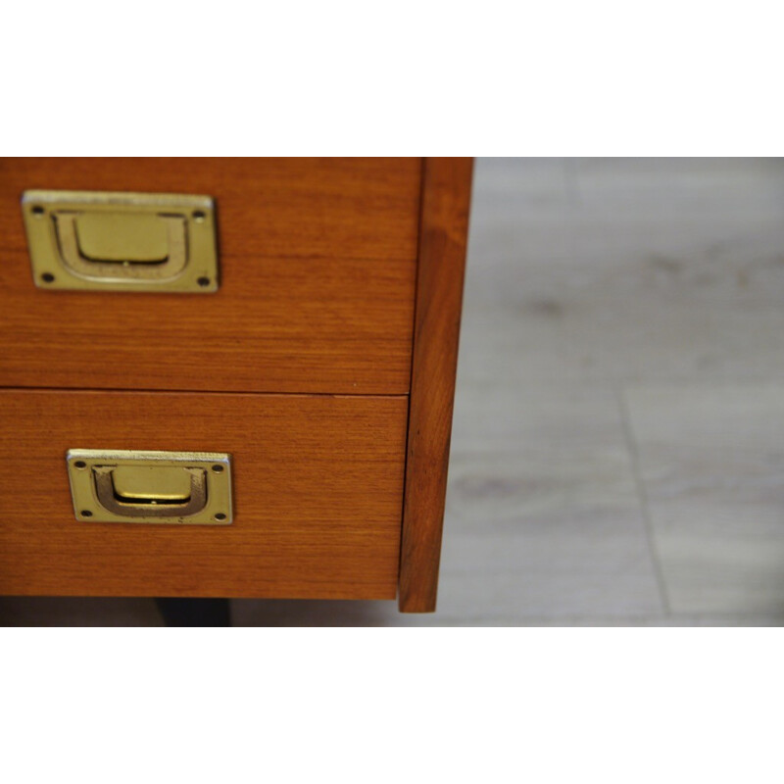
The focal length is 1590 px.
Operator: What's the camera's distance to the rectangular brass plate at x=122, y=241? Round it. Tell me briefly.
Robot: 0.73 m from the camera.
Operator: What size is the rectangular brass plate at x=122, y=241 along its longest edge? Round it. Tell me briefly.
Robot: About 0.09 m, I think.
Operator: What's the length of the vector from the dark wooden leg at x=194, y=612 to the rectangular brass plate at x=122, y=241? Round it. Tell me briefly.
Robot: Approximately 0.35 m.
